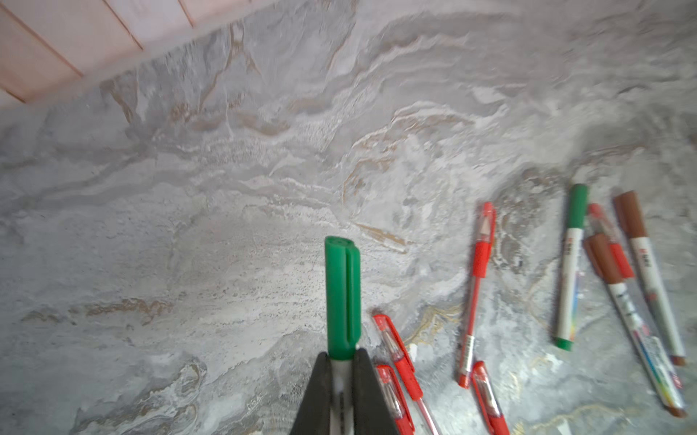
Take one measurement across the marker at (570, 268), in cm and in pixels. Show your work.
Actual span ≈ 13.9 cm
Edges: (564, 349), (578, 183)
Apparent span = √((578 - 564)² + (349 - 183)²) = 167 px
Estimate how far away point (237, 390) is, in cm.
19.3
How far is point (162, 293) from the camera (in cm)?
20.8
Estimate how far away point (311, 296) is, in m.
0.209
